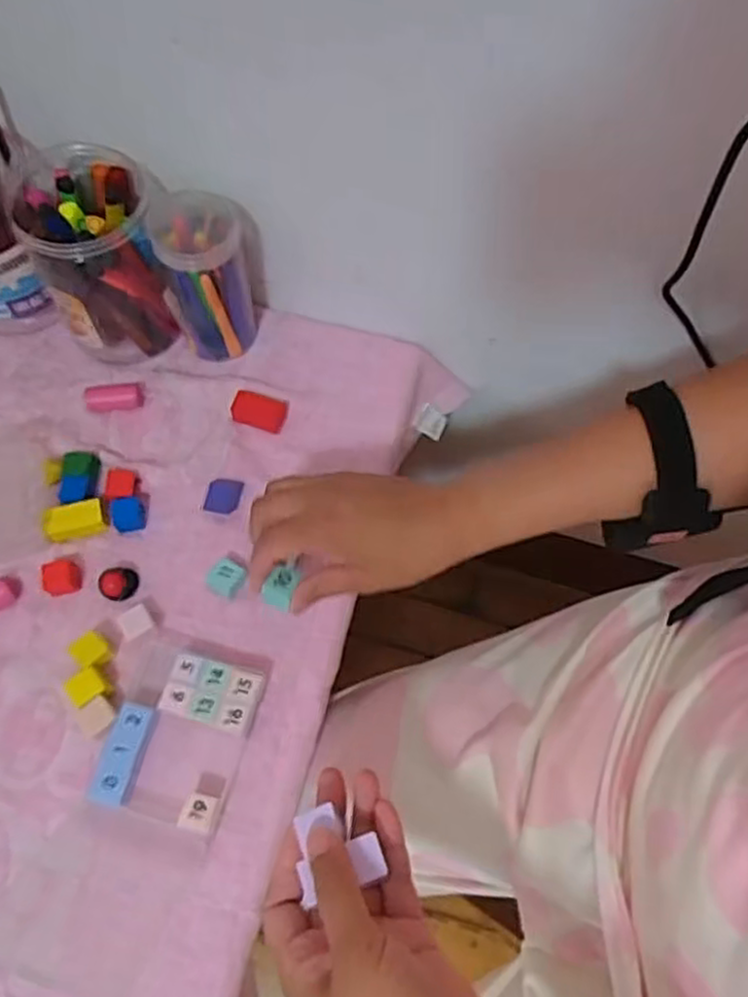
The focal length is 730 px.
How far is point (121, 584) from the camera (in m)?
0.534
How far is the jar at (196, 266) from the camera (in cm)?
58.4
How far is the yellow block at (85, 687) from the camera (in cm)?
50.6
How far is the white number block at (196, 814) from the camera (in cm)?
47.5
